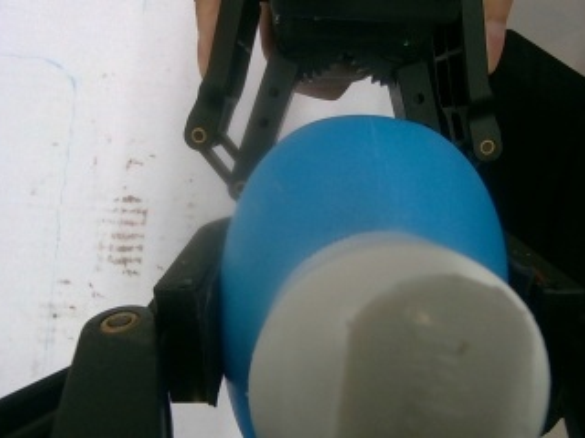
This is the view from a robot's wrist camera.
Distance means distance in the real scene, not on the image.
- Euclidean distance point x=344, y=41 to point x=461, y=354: 10.2 cm
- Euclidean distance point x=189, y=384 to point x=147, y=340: 1.5 cm
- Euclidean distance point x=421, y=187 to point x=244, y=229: 3.2 cm
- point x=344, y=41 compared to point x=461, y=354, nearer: Point x=461, y=354
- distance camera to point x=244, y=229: 7.4 cm
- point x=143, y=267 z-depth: 36.7 cm
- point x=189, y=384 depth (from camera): 7.6 cm
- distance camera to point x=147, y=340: 6.7 cm
